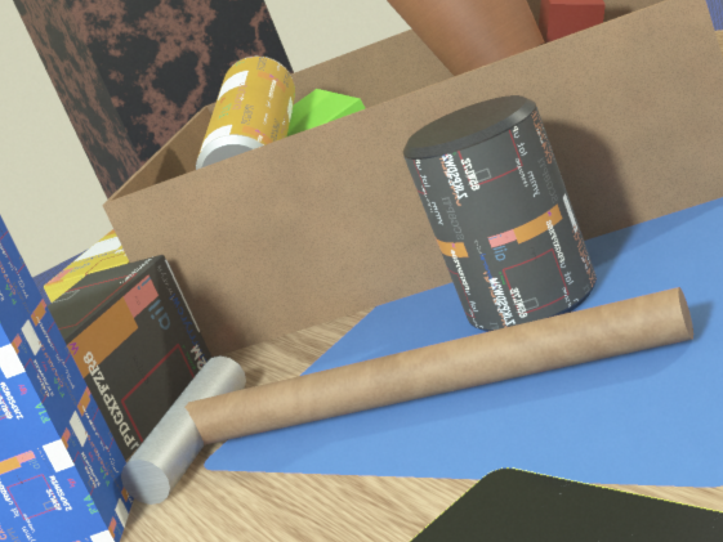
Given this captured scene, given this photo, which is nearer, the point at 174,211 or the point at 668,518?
the point at 668,518

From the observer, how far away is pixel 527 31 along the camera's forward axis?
798 mm

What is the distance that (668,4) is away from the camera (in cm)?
65.6

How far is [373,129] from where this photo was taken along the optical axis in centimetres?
70.3

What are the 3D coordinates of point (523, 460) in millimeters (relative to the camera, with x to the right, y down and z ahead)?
(69, 80, 503)

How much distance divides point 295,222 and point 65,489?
0.783 ft

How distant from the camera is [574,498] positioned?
447 millimetres

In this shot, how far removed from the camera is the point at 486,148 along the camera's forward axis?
58.8 centimetres

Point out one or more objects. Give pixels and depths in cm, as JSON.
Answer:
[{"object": "cup", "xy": [468, 5], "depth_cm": 78.5}, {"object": "can", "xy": [500, 213], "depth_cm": 59.8}, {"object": "hammer", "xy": [392, 380], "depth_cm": 58.5}]

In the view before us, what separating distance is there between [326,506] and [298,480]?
3.7 centimetres

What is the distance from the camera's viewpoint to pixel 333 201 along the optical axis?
2.371 ft

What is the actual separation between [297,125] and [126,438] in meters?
0.277

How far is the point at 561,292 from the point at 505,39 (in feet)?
0.793

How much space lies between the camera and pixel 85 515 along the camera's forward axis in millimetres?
565

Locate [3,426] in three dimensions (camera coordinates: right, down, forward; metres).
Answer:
(-0.167, 0.073, 0.550)

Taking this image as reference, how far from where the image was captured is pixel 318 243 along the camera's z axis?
0.734 m
